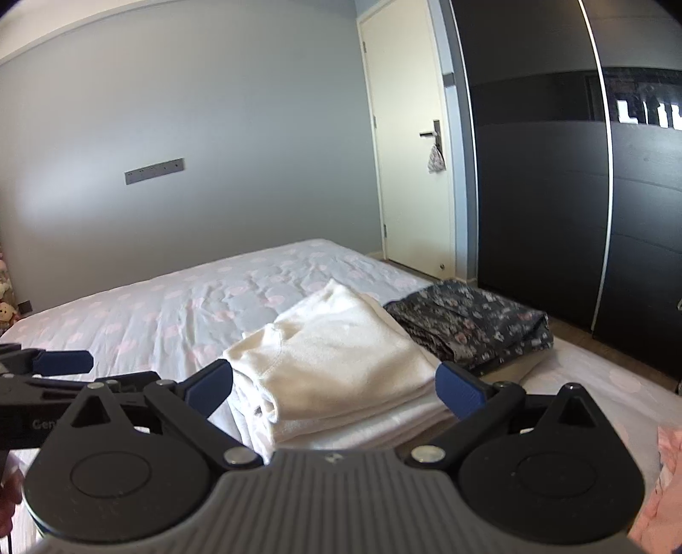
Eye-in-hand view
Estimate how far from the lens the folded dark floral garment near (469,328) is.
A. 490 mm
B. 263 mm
A

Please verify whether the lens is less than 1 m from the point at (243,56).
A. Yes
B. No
B

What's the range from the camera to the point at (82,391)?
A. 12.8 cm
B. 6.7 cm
B

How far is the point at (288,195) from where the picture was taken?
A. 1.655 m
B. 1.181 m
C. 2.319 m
C

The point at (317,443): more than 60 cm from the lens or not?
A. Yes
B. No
B

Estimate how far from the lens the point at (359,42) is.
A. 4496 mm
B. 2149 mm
B

